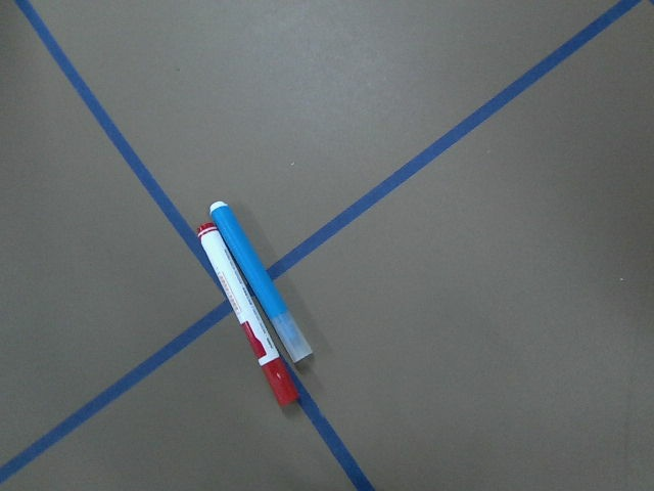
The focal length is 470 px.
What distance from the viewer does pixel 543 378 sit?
1.046ft

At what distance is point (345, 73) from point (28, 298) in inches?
12.08

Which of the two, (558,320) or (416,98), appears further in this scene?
(416,98)

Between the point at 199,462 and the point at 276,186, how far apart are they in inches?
8.18

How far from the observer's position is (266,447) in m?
0.331

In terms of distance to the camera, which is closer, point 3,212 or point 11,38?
point 3,212

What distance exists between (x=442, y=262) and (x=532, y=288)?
6.4 cm

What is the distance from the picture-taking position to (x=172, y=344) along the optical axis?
0.351 metres

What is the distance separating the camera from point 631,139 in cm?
34.0

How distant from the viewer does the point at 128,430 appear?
0.344 metres

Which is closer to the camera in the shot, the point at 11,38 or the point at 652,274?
the point at 652,274

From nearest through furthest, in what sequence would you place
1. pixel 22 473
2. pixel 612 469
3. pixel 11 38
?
pixel 612 469 < pixel 22 473 < pixel 11 38

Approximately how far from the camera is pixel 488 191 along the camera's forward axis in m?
0.345

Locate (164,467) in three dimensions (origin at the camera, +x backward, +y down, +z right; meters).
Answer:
(-0.336, 0.160, -0.116)

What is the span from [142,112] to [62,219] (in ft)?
0.353

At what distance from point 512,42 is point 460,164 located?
106 millimetres

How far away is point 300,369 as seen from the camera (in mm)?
338

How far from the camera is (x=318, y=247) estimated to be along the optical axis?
352 mm

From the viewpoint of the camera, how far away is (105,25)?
1.328ft

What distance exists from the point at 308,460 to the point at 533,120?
295 millimetres

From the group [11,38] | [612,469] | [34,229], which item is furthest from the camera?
[11,38]

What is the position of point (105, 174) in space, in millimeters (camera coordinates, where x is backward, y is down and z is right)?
(-381, -56, -179)

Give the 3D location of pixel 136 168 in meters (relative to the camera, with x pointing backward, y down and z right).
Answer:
(-0.379, -0.061, -0.153)
